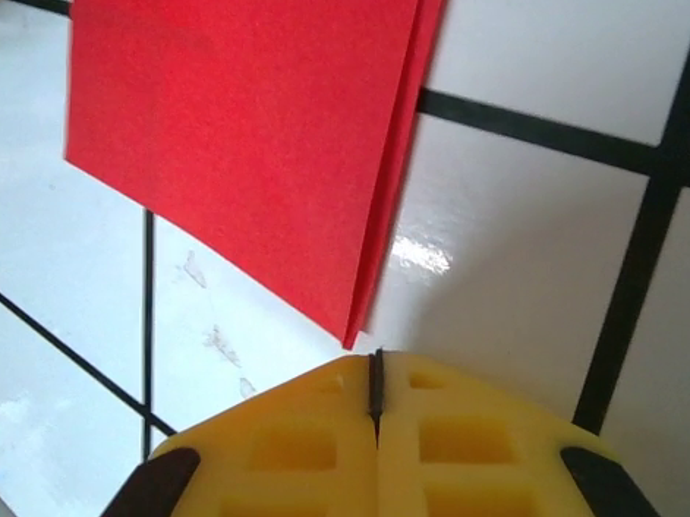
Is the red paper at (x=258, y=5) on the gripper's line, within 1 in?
No

